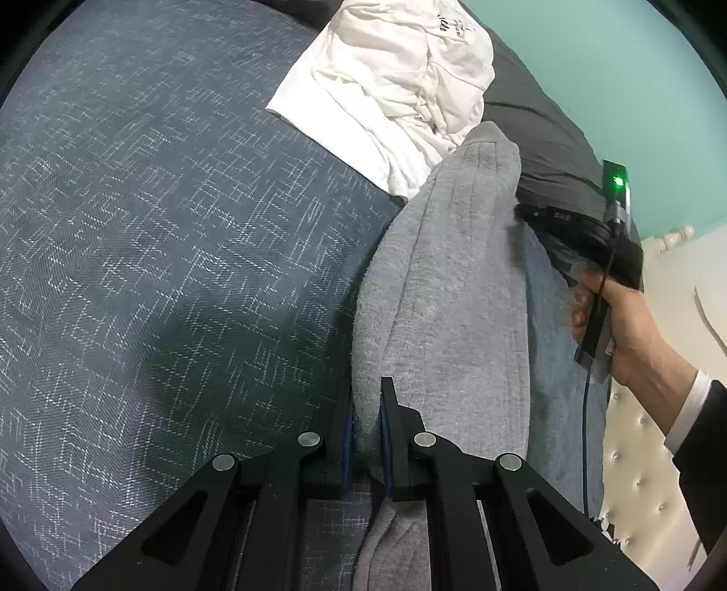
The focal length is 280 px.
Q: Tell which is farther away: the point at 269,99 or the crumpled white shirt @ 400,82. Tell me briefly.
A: Probably the crumpled white shirt @ 400,82.
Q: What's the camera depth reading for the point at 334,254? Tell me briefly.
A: Somewhere near 16.6 cm.
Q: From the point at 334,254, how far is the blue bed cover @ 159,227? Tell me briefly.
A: Looks like 10.2 cm.
